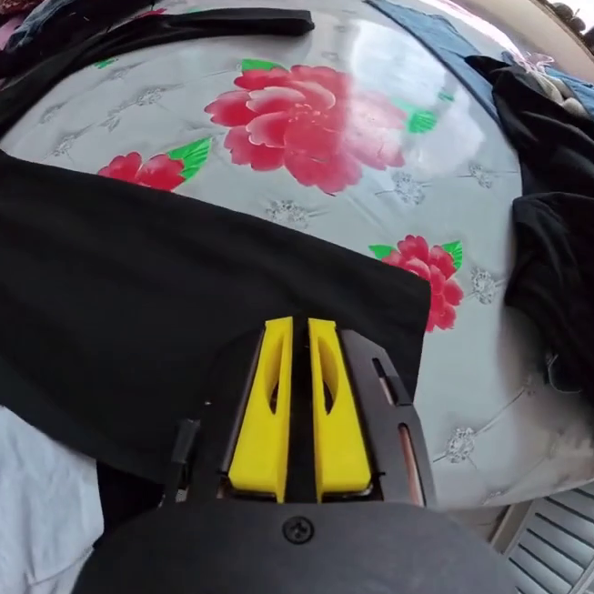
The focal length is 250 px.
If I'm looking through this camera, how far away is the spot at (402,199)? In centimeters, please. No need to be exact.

Depth: 23 cm.

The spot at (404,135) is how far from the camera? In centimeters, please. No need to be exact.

Roughly 25 cm.

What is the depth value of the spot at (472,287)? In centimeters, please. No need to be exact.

About 22 cm from the camera.

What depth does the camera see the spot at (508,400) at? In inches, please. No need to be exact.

Maybe 8 in.

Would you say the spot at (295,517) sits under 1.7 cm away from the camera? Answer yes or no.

no

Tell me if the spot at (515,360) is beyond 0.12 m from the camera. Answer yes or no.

yes

